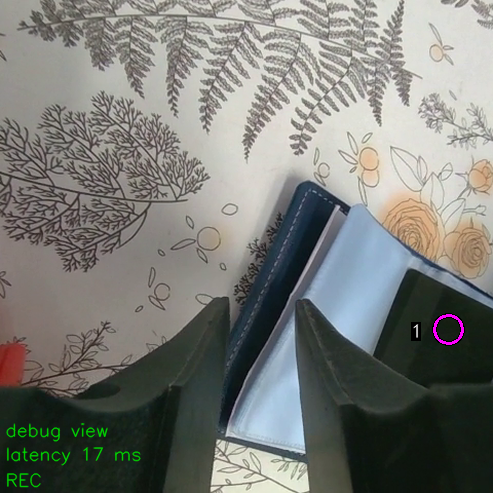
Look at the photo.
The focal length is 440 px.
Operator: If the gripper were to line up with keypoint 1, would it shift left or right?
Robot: right
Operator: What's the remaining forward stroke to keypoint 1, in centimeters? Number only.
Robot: 1.9
